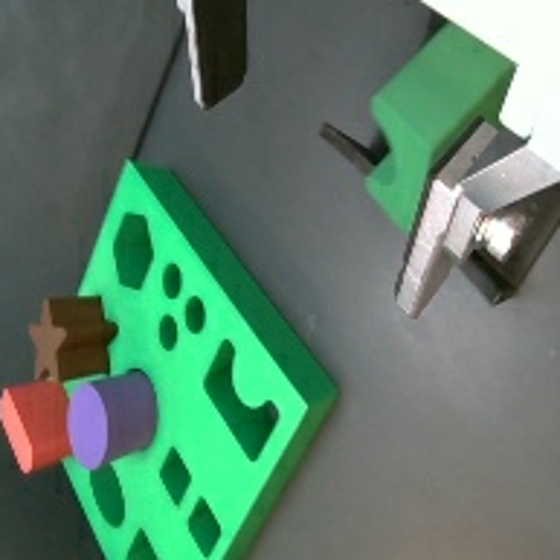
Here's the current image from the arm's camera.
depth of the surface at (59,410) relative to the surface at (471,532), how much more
13.6 cm
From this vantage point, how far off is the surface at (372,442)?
32.9 cm
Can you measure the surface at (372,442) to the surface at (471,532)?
7.5 cm
